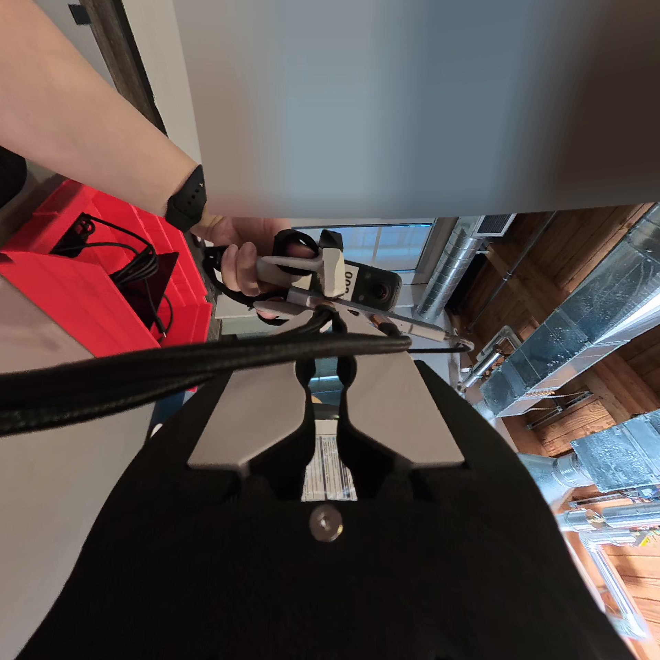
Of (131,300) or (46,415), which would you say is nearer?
(46,415)

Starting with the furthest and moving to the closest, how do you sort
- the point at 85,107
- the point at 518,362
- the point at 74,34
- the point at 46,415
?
the point at 518,362
the point at 74,34
the point at 85,107
the point at 46,415

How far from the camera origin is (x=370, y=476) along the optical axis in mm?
73

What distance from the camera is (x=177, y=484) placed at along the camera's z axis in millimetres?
60

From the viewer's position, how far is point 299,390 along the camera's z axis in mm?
84

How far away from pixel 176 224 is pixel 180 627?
300 millimetres

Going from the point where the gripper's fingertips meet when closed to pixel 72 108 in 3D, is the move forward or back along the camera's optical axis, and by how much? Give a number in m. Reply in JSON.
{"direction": "forward", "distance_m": 0.057}

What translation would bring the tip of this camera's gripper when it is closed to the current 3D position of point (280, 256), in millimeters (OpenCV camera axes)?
(-36, -48, 62)

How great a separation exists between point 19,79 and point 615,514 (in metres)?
2.70

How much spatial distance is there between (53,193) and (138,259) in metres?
0.10

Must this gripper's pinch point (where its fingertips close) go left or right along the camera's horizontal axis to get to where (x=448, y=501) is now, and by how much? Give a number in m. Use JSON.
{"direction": "right", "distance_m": 0.026}

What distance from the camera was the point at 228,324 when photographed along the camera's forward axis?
3.85 meters

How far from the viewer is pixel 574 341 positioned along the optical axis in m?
1.76

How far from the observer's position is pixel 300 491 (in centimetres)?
49.4

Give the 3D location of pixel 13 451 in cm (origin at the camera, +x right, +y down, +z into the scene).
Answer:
(-31.5, 12.1, 27.6)

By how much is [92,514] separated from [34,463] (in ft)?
0.42

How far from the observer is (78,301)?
30.3 centimetres

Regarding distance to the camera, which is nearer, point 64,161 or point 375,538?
point 375,538

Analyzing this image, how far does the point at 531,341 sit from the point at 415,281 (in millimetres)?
2185

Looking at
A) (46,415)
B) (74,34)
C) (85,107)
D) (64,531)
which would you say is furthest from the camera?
(74,34)

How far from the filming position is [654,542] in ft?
6.56

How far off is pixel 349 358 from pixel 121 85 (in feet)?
8.87

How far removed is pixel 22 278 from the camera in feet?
0.91

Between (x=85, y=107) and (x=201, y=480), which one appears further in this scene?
(x=85, y=107)

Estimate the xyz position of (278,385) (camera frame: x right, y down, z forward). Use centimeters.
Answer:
(-1.6, 1.7, 8.5)

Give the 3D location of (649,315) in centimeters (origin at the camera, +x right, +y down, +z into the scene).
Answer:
(164.8, -7.4, 142.8)

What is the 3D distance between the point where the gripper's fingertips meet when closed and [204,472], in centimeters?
9.5
